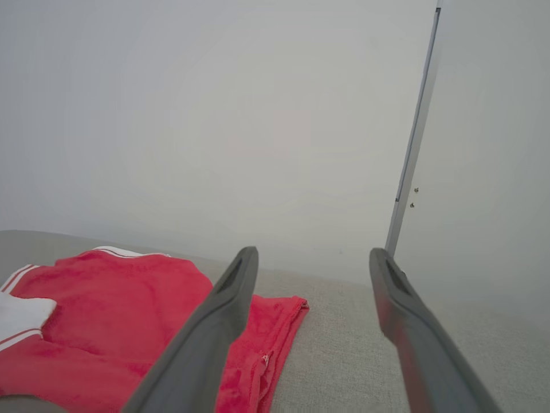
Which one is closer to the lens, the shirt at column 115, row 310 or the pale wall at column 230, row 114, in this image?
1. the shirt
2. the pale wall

1

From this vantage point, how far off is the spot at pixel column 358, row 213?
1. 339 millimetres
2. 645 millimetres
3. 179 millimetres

2

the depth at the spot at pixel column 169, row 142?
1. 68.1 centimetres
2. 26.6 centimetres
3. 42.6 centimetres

1

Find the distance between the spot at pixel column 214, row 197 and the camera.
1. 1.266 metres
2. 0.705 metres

2

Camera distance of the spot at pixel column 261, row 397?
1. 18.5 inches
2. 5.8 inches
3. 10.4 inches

3

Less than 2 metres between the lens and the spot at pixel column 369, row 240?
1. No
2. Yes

2

